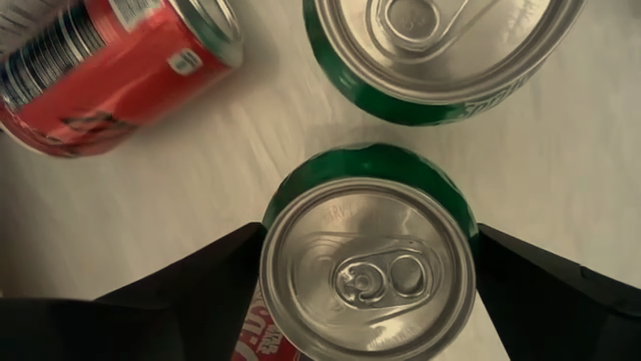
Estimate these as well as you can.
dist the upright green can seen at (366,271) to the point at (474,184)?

13.3cm

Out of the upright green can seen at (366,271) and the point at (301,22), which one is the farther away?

the point at (301,22)

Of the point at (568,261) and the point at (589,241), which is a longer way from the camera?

the point at (589,241)

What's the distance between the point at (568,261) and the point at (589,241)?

15.0cm

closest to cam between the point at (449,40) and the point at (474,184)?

the point at (449,40)

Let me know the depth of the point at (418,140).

19.1cm

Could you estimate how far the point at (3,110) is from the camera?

15.9cm

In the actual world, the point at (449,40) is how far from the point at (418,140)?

13.0cm

